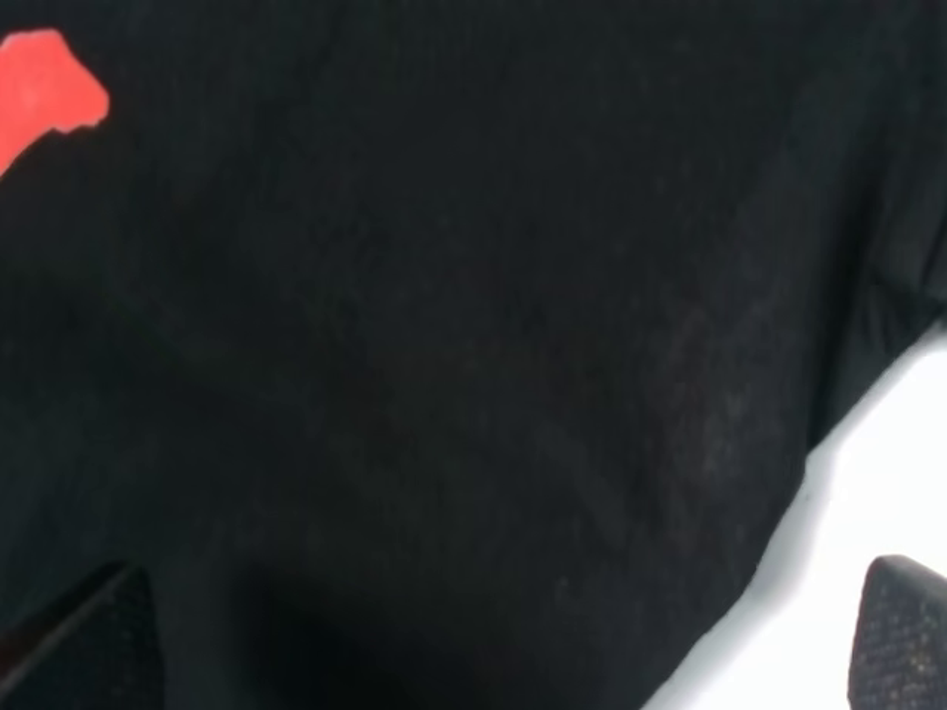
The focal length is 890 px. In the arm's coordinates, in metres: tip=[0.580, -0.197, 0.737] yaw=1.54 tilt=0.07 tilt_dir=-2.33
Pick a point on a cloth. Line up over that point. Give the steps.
Cloth: pixel (444, 340)
Spot straight below the gripper: (505, 540)
Error right in the image ≈ -0.008 m
Error up in the image ≈ 0.030 m
Image right, in the arm's axes = (cos(yaw), sin(yaw)) = (cos(1.54), sin(1.54)) = (0.031, 1.000)
Image up, in the arm's axes = (-sin(yaw), cos(yaw)) = (-1.000, 0.031)
Move = error right × image right + error up × image up = -0.008 × (0.031, 1.000) + 0.030 × (-1.000, 0.031) = (-0.030, -0.007) m
New position = tip + move = (0.580, -0.197) + (-0.030, -0.007) = (0.550, -0.204) m
Length of the move = √((-0.030)² + (-0.007)²) = 0.031 m
Lined up to begin with (within 0.02 m)? 0.031 ≥ 0.02, so no
